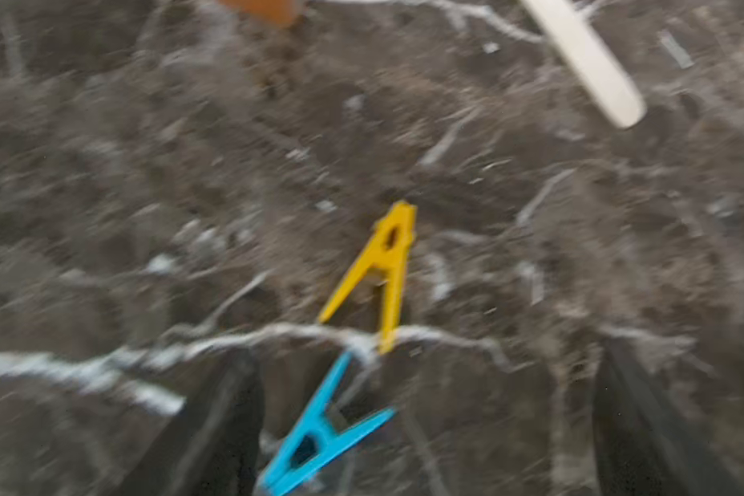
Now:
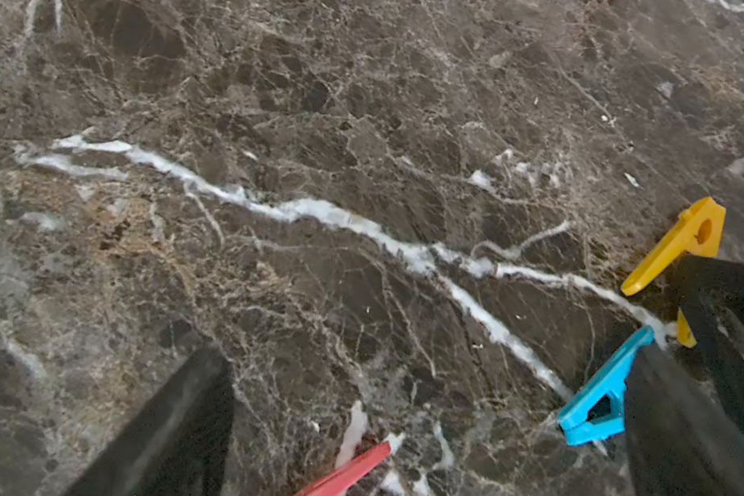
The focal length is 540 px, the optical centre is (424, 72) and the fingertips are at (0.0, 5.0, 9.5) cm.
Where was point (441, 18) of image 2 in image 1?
[101, 106]
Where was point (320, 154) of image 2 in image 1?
out of view
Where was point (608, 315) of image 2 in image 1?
[311, 351]
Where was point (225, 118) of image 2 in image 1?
out of view
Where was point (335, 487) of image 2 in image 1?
out of view
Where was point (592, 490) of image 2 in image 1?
out of view
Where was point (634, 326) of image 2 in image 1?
[337, 352]
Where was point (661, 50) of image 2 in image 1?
[347, 66]
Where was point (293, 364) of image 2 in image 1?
out of view
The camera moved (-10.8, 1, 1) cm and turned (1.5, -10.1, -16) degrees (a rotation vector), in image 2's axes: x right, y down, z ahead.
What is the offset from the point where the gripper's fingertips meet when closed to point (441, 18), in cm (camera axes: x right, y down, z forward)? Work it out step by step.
Match in image 1: (101, 106)
Lens distortion: small
Corrected for the turn = (101, 106) rotated by (-1.5, 10.1, 16) degrees = (219, 46)
Parallax in x = 219 − 441 = -222 px
Pixels from centre = 219 − 424 = -205 px
Depth = (focal length × move right − pixels from centre × move ahead) ÷ parallax = (540 × (-10.8) − (-205) × 1) ÷ (-222) = (-5832 − (-205)) ÷ (-222) = -5627 ÷ (-222) = 25.3 cm
Right of the camera = (x − centre x) × depth ÷ focal length = (441 − 424) × 25.3 ÷ 540 = 0.8 cm
Down from the camera = (y − centre y) × depth ÷ focal length = (18 − 72) × 25.3 ÷ 540 = -2.5 cm
From the fingertips = (right, down, depth) − fingertips = (0.8, -2.5, 25.3) − (0.0, 5.0, 9.5) = (0.8, -7.5, 15.8) cm
Is that point where the fingertips would close? no
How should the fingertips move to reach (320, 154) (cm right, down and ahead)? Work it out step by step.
Match in image 1: out of view, so can't triangulate
Estimated depth ≈ 21.9 cm
Right of the camera ≈ -4.2 cm
Down from the camera ≈ 3.1 cm
From the fingertips = (right, down, depth) − fingertips = (-4.2, 3.1, 21.9) − (0.0, 5.0, 9.5) = (-4.2, -1.9, 12.4) cm
Is that point where the fingertips would close? no
